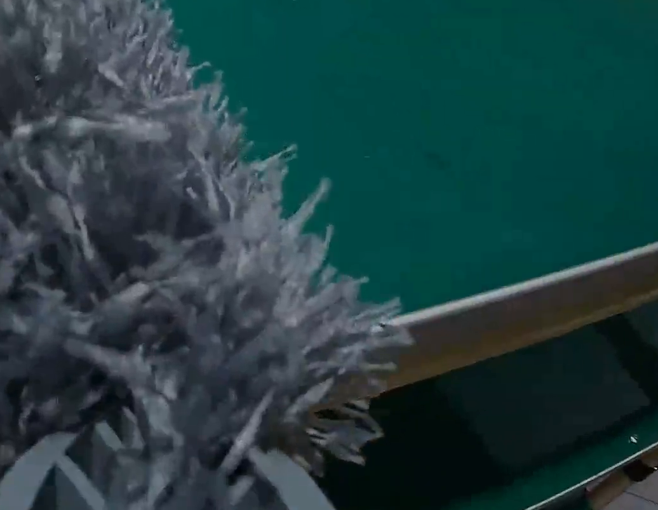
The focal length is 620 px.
How far away does the dark green top shelf at (474,52) sit from the point where this was shot?
A: 27 centimeters
B: 66 centimeters
C: 42 centimeters
D: 17 centimeters
Answer: A
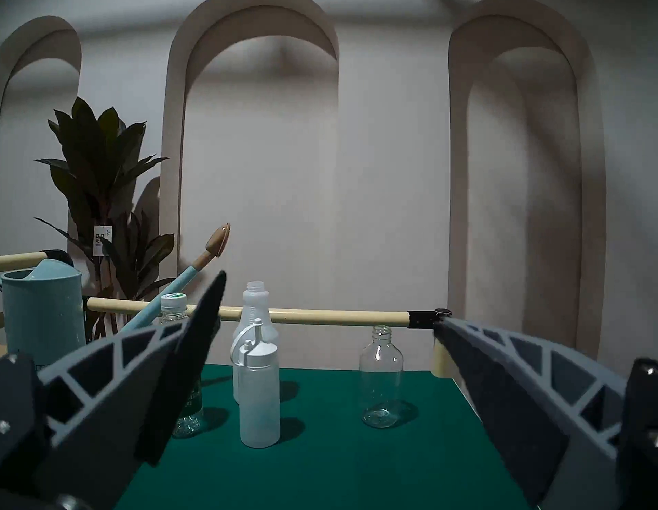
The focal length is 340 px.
How far away does the white bottle at (260,400) sit from the point where this was shot?
A: 41 centimeters
B: 27 centimeters
Answer: A
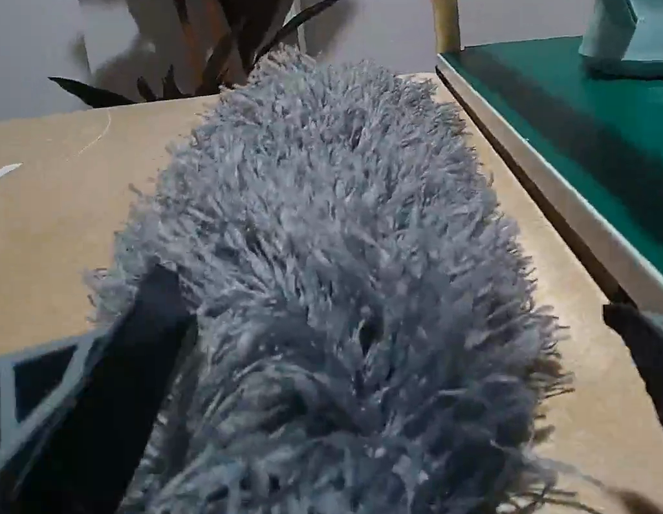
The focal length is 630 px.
How far away does the surface at (529,88) sit from the point where this was shot?
A: 75 centimeters
B: 131 centimeters
C: 24 centimeters
D: 43 centimeters
Answer: D
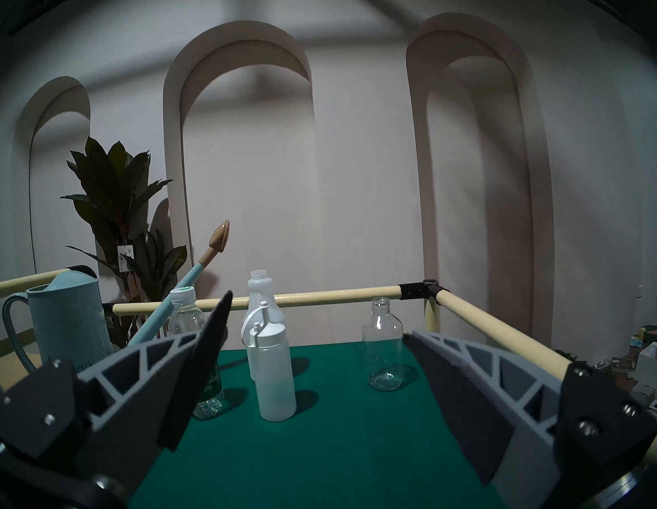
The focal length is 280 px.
How far away does the surface at (204,152) sit from the point where this was shot?
A: 152 centimeters
B: 96 centimeters
C: 381 centimeters
D: 241 centimeters
Answer: A
